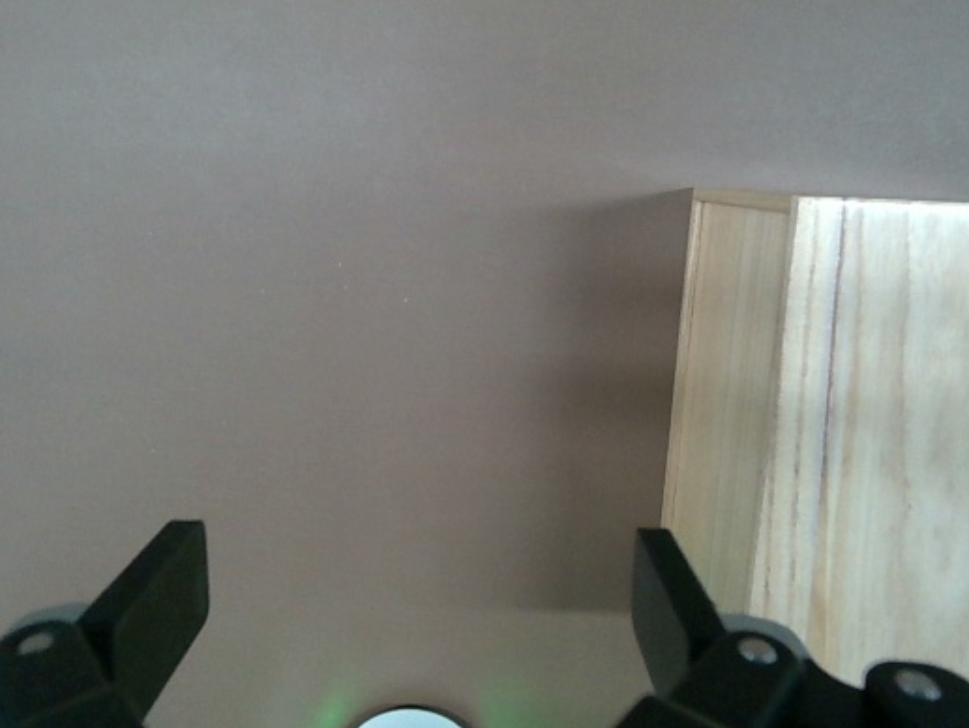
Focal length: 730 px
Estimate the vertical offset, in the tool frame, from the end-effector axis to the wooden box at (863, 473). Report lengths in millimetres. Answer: down 77
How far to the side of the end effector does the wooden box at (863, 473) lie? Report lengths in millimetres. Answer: right 261
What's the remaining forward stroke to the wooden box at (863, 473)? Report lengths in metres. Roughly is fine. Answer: 0.29
